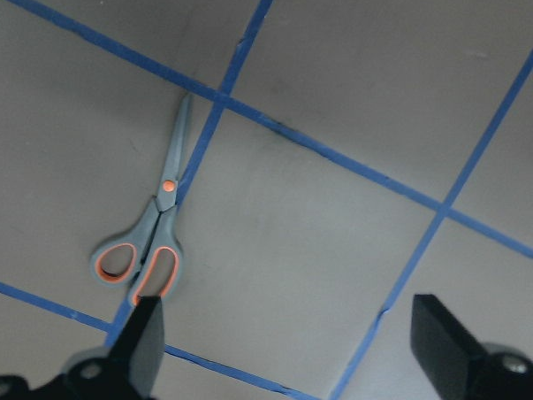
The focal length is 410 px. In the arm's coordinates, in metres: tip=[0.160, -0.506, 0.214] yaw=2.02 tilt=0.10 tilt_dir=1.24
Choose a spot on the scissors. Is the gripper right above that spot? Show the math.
Scissors: at (150, 236)
Going straight down, the gripper lands at: (248, 208)
Error right in the picture ≈ -0.090 m
Error up in the picture ≈ -0.022 m
Picture right, in the arm's axes = (cos(yaw), sin(yaw)) = (cos(2.02), sin(2.02)) = (-0.434, 0.901)
Picture up, in the arm's axes = (-sin(yaw), cos(yaw)) = (-0.901, -0.434)
Move = error right * picture right + error up * picture up = -0.090 * (-0.434, 0.901) + (-0.022) * (-0.901, -0.434) = (0.059, -0.072) m
New position = tip + move = (0.160, -0.506) + (0.059, -0.072) = (0.219, -0.578) m
Distance to move = sqrt(0.059^2 + (-0.072)^2) = 0.093 m
Lined up (within 0.02 m)? 0.093 >= 0.02, so no
